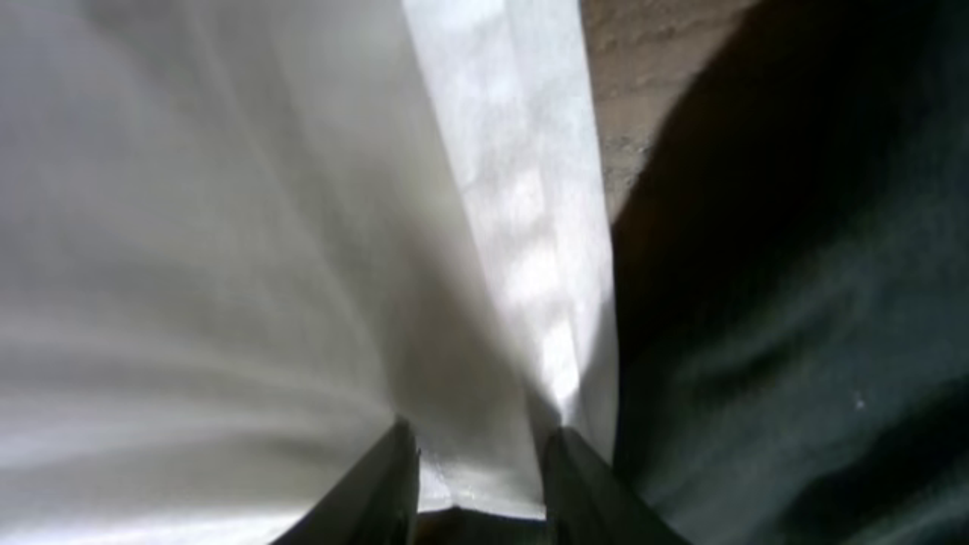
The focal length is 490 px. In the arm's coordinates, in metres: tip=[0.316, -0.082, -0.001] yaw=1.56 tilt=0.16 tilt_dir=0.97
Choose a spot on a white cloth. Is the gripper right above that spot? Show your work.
White cloth: at (305, 229)
Spot straight below the gripper: (475, 428)
Gap right in the picture ≈ -0.027 m
Gap up in the picture ≈ 0.044 m
Picture right, in the arm's axes = (cos(yaw), sin(yaw)) = (cos(1.56), sin(1.56)) = (0.011, 1.000)
Picture up, in the arm's axes = (-sin(yaw), cos(yaw)) = (-1.000, 0.011)
Move = gap right * picture right + gap up * picture up = -0.027 * (0.011, 1.000) + 0.044 * (-1.000, 0.011) = (-0.044, -0.027) m
Goal = tip + move = (0.316, -0.082) + (-0.044, -0.027) = (0.272, -0.109) m
Distance to move = sqrt((-0.044)^2 + (-0.027)^2) = 0.052 m
Lined up (within 0.02 m)? 0.052 >= 0.02, so no
